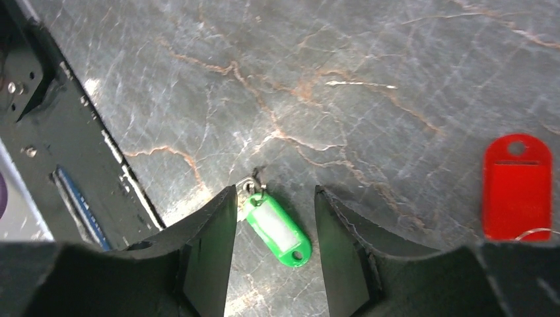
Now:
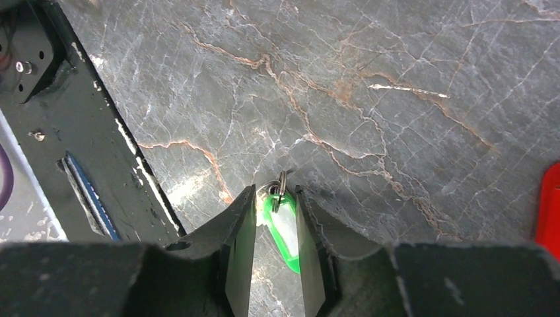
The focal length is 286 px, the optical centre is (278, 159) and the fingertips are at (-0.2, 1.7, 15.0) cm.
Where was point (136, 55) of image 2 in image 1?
[118, 70]
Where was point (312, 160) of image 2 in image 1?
[281, 155]
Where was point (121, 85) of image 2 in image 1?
[106, 99]
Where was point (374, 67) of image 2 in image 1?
[329, 66]
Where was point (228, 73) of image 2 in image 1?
[202, 81]
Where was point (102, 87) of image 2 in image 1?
[88, 102]
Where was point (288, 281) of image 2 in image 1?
[267, 274]
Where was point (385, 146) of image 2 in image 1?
[344, 137]
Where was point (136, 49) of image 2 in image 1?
[118, 65]
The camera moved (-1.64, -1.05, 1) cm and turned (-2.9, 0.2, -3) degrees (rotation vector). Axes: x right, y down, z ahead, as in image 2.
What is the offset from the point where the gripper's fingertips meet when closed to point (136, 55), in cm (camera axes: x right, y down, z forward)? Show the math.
Same point in image 1: (118, 70)
Lens distortion: small
Without the rotation = (118, 70) rotated by (2.9, -0.2, 3) degrees = (119, 45)
Disparity in x = 119 − 136 = -17 px
Pixels from centre = 119 − 278 = -159 px
Depth = (focal length × move right − pixels from centre × move ahead) ÷ disparity = (286 × (-1.64) − (-159) × 1) ÷ (-17) = (-469.04 − (-159)) ÷ (-17) = -310.04 ÷ (-17) = 18.2 cm
Right of the camera = (x − centre x) × depth ÷ focal length = (136 − 278) × 18.2 ÷ 286 = -9.0 cm
Down from the camera = (y − centre y) × depth ÷ focal length = (55 − 159) × 18.2 ÷ 286 = -6.6 cm
From the fingertips = (right, down, depth) − fingertips = (-9.0, -6.6, 18.2) − (-0.2, 1.7, 15.0) = (-8.8, -8.3, 3.2) cm
Between the fingers? no
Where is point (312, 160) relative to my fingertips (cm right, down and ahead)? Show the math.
Same point in image 1: (281, 155)
Lens distortion: small
Without the rotation = (281, 155) rotated by (2.9, -0.2, 3) degrees = (281, 141)
Disparity in x = 281 − 312 = -31 px
Pixels from centre = 281 − 278 = 3 px
Depth = (focal length × move right − pixels from centre × move ahead) ÷ disparity = (286 × (-1.64) − 3 × 1) ÷ (-31) = (-469.04 − 3) ÷ (-31) = -472.04 ÷ (-31) = 15.2 cm
Right of the camera = (x − centre x) × depth ÷ focal length = (312 − 278) × 15.2 ÷ 286 = 1.8 cm
Down from the camera = (y − centre y) × depth ÷ focal length = (160 − 159) × 15.2 ÷ 286 = 0.1 cm
From the fingertips = (right, down, depth) − fingertips = (1.8, 0.1, 15.2) − (-0.2, 1.7, 15.0) = (2.0, -1.6, 0.2) cm
Between the fingers? maybe
